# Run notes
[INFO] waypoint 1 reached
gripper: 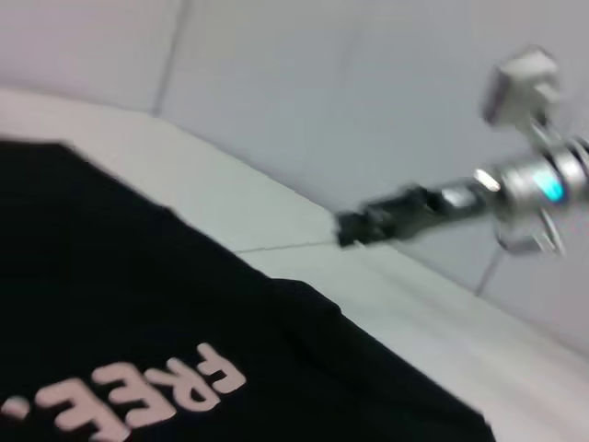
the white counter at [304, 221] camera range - 84 centimetres
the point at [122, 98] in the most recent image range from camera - 106 centimetres
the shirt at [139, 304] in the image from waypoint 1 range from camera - 42 centimetres
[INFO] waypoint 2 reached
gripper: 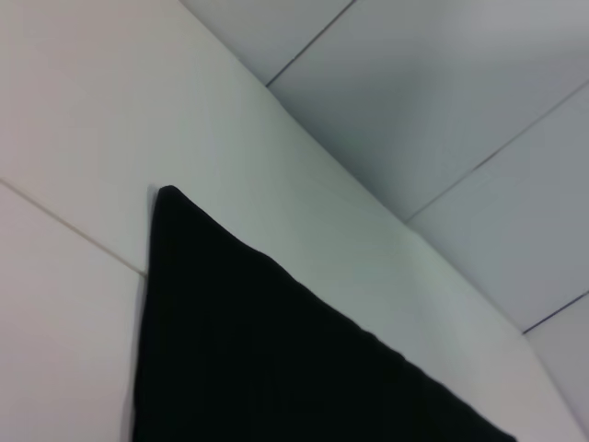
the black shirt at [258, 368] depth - 35 centimetres
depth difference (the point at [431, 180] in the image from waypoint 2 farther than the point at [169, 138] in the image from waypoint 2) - 47 centimetres
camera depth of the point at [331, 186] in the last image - 77 centimetres
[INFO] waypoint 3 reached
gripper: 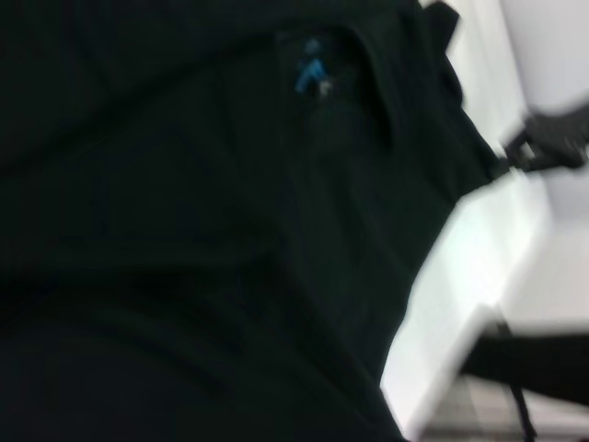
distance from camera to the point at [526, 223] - 68 centimetres
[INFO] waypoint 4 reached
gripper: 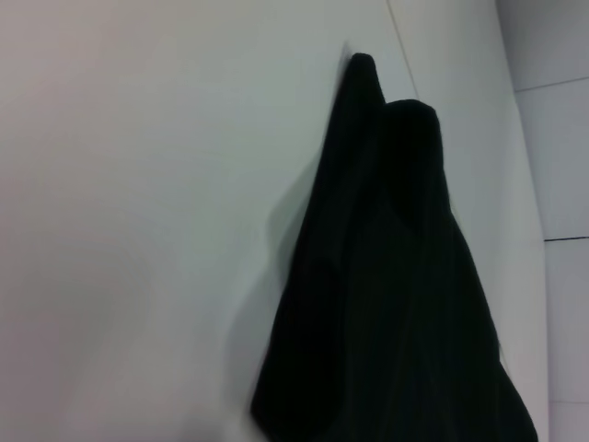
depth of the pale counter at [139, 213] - 16 centimetres
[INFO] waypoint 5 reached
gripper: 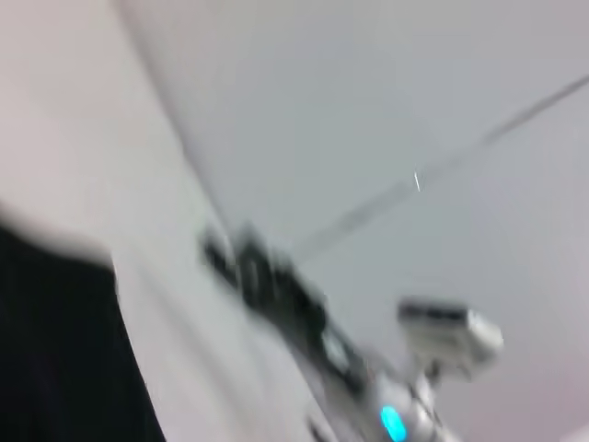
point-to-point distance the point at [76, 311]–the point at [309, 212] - 44 centimetres
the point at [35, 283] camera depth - 34 centimetres
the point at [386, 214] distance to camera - 74 centimetres
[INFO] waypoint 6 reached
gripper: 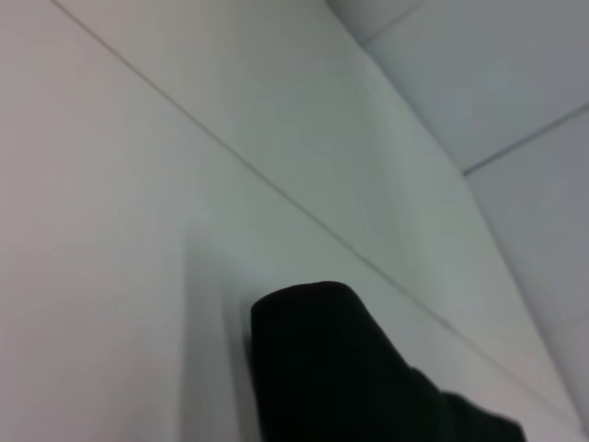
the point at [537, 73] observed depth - 94 centimetres
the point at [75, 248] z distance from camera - 20 centimetres
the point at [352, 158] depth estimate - 55 centimetres
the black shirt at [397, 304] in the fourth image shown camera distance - 30 centimetres
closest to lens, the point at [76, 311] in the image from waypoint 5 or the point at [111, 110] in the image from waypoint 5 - the point at [76, 311] in the image from waypoint 5
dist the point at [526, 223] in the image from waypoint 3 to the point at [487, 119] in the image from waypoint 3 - 15 centimetres
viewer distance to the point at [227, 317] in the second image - 36 centimetres
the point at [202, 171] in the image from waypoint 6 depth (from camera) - 30 centimetres
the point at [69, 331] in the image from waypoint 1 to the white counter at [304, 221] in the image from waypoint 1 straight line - 52 centimetres
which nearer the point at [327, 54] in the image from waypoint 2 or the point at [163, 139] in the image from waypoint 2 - the point at [163, 139] in the image from waypoint 2
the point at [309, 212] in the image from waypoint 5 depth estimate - 76 centimetres
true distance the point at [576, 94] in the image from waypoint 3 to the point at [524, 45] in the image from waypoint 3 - 10 centimetres
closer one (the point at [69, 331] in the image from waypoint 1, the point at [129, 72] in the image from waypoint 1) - the point at [69, 331] in the image from waypoint 1
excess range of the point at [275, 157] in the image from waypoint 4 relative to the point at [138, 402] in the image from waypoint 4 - 8 centimetres
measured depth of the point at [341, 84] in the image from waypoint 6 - 66 centimetres
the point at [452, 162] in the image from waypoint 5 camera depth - 72 centimetres
